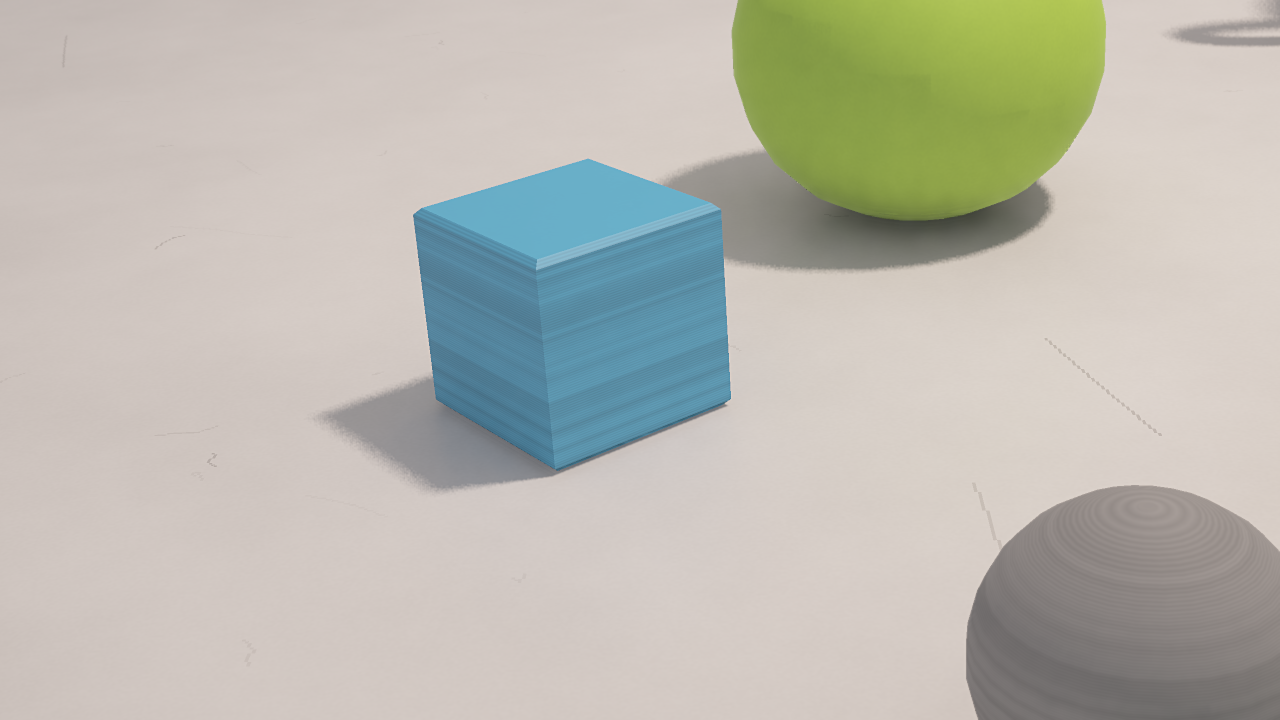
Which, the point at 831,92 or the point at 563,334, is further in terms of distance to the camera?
the point at 831,92

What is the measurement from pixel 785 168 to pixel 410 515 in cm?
14.4

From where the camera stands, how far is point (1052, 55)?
0.391 metres

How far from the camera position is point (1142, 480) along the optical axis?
312 millimetres

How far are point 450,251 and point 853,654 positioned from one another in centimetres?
11.0

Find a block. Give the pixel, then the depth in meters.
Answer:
(575, 309), 0.319 meters

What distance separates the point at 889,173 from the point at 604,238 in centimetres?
10.1

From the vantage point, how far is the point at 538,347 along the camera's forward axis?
31.9cm

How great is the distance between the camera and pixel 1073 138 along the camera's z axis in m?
0.415

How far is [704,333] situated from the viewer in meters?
0.339

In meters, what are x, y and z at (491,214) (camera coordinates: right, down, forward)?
(-0.027, -0.026, 0.335)

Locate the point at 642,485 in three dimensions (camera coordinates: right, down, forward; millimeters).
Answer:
(0, 22, 322)

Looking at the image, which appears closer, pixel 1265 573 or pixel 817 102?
pixel 1265 573

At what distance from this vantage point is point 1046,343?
36.4cm

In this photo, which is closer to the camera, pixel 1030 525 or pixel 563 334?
pixel 1030 525

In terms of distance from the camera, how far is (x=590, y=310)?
1.054 ft

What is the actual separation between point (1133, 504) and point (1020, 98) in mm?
186

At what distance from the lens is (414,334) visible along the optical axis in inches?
15.34
